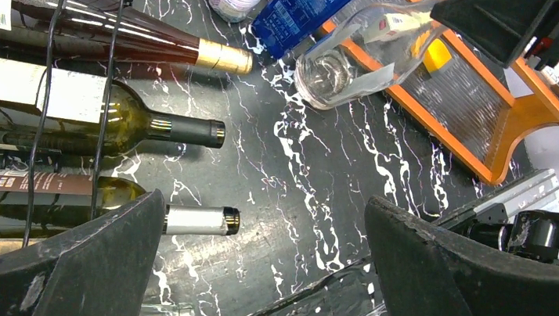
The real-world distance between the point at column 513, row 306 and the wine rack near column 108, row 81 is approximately 0.291 m.
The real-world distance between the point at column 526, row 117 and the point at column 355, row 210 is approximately 0.381 m.
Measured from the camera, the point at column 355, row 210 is 0.486 m away.
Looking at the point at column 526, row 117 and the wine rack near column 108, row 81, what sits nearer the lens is the wine rack near column 108, row 81.
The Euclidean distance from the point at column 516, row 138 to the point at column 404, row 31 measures 0.420 m.
